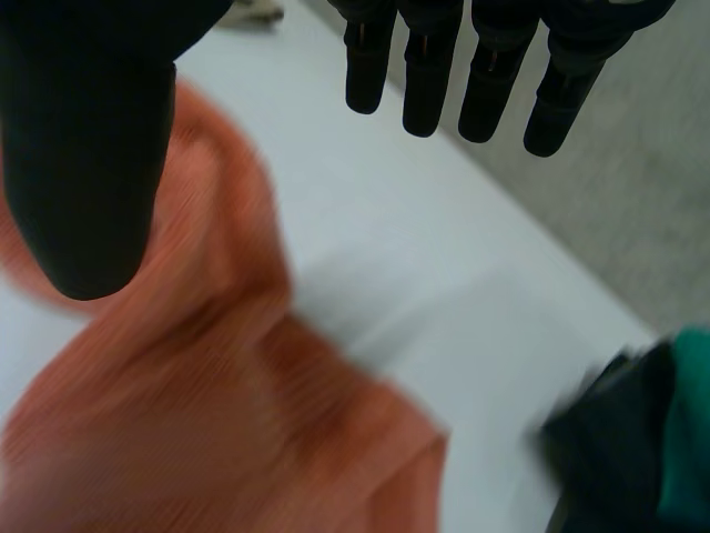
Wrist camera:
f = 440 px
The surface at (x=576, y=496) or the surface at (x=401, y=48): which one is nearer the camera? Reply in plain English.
Of the surface at (x=401, y=48) and the surface at (x=576, y=496), the one nearer the lens is the surface at (x=576, y=496).
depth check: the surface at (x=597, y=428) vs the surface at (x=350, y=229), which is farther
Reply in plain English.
Between the surface at (x=350, y=229) and the surface at (x=597, y=428), the one that lies farther from the camera is the surface at (x=350, y=229).
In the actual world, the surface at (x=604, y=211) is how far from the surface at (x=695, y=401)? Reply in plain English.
The real-world distance between the surface at (x=604, y=211) and the surface at (x=695, y=401) is approximately 15.2 inches.
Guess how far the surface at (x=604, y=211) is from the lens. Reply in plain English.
From the look of it, the surface at (x=604, y=211) is 23.6 inches from the camera.
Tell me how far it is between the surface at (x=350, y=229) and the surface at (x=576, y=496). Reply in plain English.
The distance separating the surface at (x=350, y=229) and the surface at (x=576, y=496) is roughly 9.9 inches.
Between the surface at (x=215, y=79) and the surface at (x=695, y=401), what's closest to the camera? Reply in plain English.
From the camera's viewpoint, the closer of the surface at (x=215, y=79) and the surface at (x=695, y=401) is the surface at (x=695, y=401).
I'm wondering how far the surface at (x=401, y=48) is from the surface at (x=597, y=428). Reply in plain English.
Going straight from the surface at (x=597, y=428) to the surface at (x=401, y=48) covers 24.2 inches.
